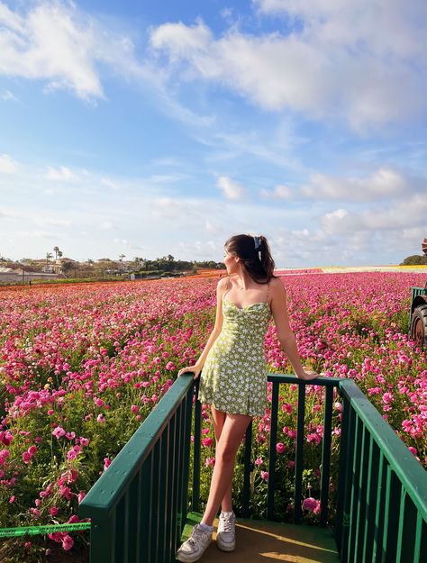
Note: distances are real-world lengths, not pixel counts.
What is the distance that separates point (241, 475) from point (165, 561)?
128 cm

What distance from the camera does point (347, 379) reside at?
2775 millimetres

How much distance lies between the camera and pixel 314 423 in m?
3.85

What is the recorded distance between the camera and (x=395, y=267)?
46688mm

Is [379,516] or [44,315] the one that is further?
[44,315]

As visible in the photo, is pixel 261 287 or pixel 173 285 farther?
pixel 173 285

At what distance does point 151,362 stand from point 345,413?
2939 millimetres

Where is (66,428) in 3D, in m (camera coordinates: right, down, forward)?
(-1.33, 1.33, 3.95)

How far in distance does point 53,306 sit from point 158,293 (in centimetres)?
388

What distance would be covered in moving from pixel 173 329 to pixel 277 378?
5576mm

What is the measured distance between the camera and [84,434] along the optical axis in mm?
3936

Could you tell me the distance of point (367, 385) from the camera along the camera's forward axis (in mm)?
4957

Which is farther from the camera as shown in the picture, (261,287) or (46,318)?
(46,318)

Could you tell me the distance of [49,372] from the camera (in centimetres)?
597

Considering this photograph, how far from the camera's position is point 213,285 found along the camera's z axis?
1841 cm

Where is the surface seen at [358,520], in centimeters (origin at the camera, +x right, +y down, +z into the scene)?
(73, 120, 219)

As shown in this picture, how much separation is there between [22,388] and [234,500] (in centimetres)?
284

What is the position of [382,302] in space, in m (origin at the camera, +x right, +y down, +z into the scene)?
(4.03, 0.49, 10.42)

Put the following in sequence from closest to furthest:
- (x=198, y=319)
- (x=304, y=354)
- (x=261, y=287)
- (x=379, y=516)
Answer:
(x=379, y=516), (x=261, y=287), (x=304, y=354), (x=198, y=319)

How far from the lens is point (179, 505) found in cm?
262

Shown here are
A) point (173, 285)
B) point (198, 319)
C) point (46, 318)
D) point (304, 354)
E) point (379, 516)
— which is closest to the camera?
point (379, 516)

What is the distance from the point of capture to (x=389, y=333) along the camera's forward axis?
23.6ft

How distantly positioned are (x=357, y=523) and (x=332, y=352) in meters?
4.24
